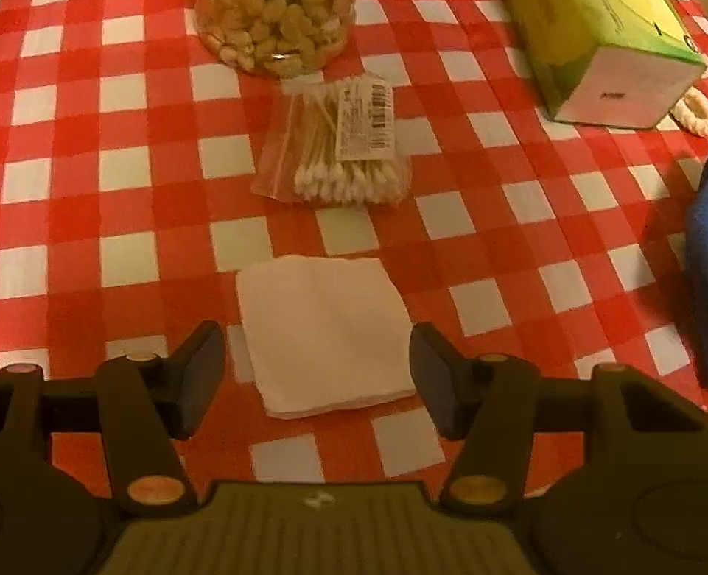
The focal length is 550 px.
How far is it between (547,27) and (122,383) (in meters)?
0.345

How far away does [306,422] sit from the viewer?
23.5 centimetres

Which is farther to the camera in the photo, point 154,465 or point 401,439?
point 401,439

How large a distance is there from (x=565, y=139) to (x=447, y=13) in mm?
128

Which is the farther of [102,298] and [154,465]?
[102,298]

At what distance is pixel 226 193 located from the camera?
0.274 m

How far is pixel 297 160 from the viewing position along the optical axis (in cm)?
27.8

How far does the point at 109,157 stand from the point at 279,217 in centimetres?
9.9

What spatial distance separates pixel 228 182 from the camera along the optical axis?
27.7 centimetres

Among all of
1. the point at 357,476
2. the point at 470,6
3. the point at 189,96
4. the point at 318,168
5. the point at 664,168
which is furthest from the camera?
the point at 470,6

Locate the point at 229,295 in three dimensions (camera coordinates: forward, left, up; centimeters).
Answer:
(25.2, 5.8, -0.4)

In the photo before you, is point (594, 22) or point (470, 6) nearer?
point (594, 22)

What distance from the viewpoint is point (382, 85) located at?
0.919ft

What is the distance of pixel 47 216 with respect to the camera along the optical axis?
24.8 centimetres

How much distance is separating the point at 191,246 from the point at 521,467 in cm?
22.0

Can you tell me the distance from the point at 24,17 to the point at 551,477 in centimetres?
41.9

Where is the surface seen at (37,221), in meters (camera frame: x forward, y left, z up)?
(0.246, 0.161, 0.029)

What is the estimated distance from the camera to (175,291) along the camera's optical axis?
248 millimetres

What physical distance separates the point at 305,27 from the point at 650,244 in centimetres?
25.1

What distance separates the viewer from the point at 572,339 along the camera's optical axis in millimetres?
276

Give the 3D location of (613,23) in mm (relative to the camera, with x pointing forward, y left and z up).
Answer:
(271, -156, 148)

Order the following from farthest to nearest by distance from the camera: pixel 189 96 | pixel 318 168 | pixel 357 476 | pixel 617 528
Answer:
pixel 189 96 → pixel 318 168 → pixel 357 476 → pixel 617 528

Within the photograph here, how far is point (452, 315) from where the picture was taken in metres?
0.270
